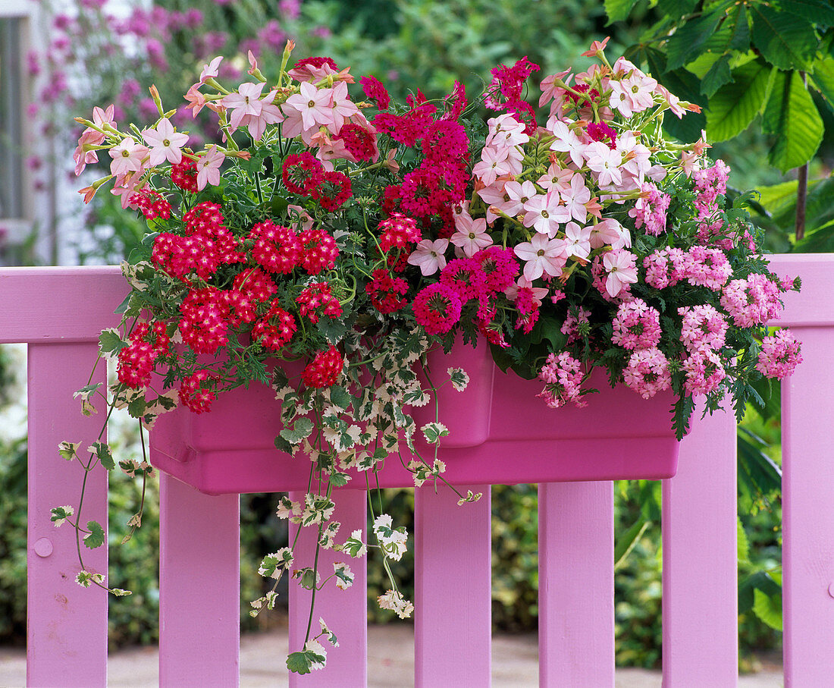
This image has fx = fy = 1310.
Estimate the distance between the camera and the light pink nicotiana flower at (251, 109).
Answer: ~1.38 m.
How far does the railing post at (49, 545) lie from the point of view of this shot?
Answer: ~1.60 m.
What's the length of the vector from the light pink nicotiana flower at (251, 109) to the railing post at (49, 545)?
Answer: ~0.60 m.
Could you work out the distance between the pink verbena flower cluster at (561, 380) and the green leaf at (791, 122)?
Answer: ~0.77 m.
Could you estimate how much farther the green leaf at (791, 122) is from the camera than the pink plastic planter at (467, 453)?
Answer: ~0.44 m.
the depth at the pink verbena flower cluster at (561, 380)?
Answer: ~1.43 m.
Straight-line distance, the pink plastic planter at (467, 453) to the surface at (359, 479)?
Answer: ~0.13 m.
